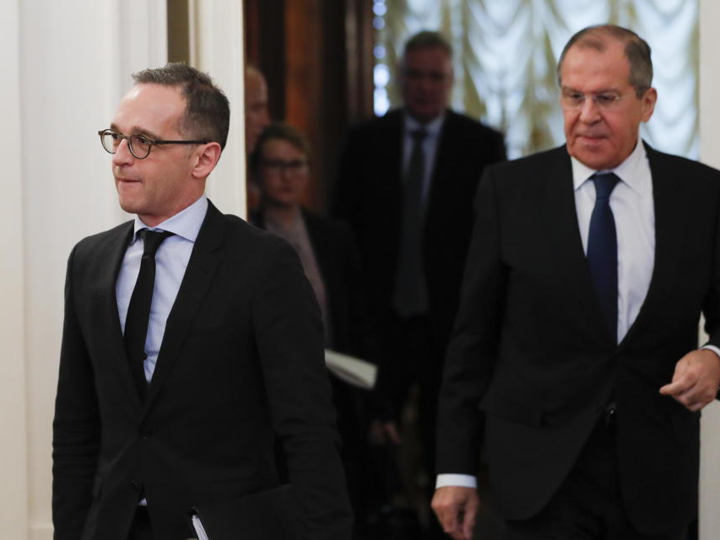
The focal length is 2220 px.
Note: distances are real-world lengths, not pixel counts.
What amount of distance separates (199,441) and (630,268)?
1.41 m

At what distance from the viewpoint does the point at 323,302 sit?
8395 millimetres

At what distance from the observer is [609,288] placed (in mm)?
4875

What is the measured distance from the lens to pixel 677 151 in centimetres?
1395

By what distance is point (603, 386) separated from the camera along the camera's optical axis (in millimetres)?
4824

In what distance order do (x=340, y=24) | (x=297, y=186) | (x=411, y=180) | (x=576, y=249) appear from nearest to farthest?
(x=576, y=249) < (x=297, y=186) < (x=411, y=180) < (x=340, y=24)

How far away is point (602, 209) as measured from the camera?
4944 millimetres

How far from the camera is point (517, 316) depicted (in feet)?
16.4

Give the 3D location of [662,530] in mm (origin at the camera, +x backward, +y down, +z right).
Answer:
(-4813, 566, 657)

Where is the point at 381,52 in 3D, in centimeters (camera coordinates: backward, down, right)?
(-1462, -143, 14)

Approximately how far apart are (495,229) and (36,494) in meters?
1.24

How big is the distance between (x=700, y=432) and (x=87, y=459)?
1.93 metres

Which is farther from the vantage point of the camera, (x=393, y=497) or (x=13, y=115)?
(x=393, y=497)

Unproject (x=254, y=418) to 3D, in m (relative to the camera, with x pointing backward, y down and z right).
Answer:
(-3.90, 0.26, -0.19)

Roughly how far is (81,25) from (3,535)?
121 centimetres

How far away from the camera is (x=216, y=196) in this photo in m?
5.49

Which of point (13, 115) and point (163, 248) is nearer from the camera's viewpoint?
point (163, 248)

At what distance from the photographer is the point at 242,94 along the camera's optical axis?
553cm

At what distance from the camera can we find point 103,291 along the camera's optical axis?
3.91 meters

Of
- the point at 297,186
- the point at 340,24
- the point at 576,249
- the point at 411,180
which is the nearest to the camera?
the point at 576,249

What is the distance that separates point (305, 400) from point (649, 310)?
1.25m

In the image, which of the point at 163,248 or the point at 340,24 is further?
the point at 340,24

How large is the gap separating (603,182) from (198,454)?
1.52 meters
